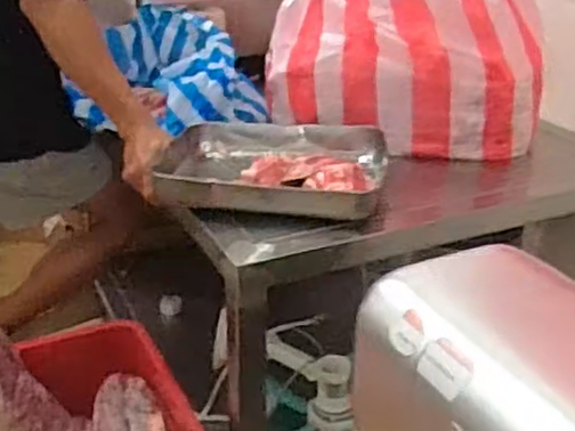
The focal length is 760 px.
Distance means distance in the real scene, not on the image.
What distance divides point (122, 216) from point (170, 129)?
65.6 cm

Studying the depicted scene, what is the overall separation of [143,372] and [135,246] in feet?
2.087

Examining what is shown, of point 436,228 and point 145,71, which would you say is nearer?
point 436,228

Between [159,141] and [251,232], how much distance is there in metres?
0.277

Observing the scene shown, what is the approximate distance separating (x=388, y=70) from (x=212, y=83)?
11.10 inches

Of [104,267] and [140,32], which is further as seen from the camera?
[104,267]

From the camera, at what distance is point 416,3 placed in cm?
104.6

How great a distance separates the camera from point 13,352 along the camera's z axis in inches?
44.67

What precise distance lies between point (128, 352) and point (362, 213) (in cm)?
47.6

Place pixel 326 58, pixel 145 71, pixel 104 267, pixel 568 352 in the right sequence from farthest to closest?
pixel 104 267
pixel 145 71
pixel 326 58
pixel 568 352

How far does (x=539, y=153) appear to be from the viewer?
3.905 feet

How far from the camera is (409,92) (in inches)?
43.74

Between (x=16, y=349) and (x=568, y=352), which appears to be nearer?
(x=568, y=352)

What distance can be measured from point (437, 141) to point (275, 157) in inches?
10.31

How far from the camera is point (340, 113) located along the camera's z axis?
3.787 feet

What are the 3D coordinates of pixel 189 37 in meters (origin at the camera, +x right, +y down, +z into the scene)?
(-0.181, -0.331, 1.384)

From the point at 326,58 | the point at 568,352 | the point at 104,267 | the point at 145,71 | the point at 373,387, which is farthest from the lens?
the point at 104,267

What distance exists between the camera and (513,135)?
114.1 centimetres

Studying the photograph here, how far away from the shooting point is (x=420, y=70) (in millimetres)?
1085

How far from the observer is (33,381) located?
1.147m

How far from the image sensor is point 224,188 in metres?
0.943

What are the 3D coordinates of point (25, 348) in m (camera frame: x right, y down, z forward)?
(-0.404, 0.205, 1.153)

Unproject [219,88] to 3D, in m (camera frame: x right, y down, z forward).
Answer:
(-0.111, -0.206, 1.215)
